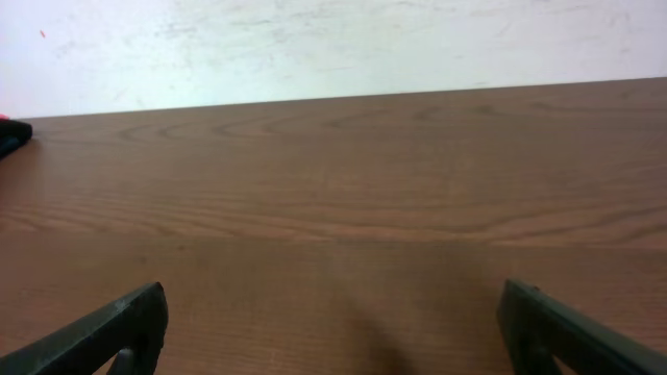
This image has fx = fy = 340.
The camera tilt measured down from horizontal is 37°.
